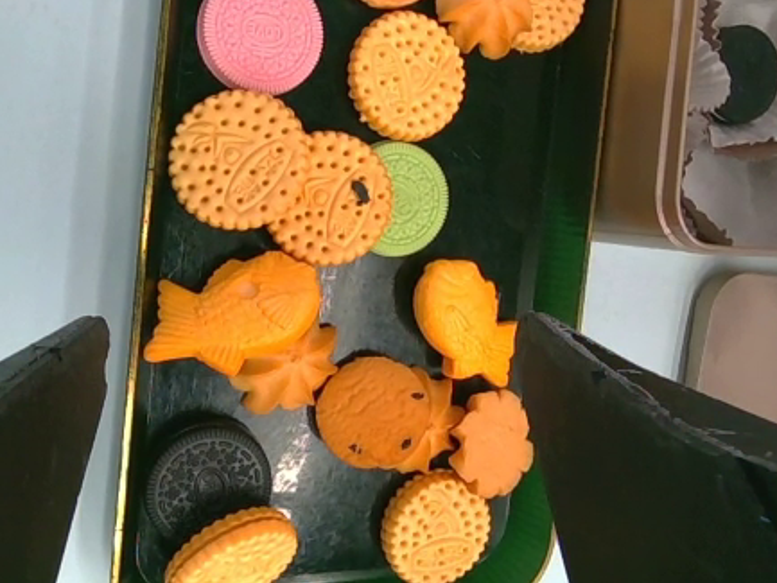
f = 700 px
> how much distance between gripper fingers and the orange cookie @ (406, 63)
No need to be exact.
I estimate 0.15 m.
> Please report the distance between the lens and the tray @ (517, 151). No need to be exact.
I'd estimate 0.30 m.
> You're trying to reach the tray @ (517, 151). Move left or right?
Right, judging by the image.
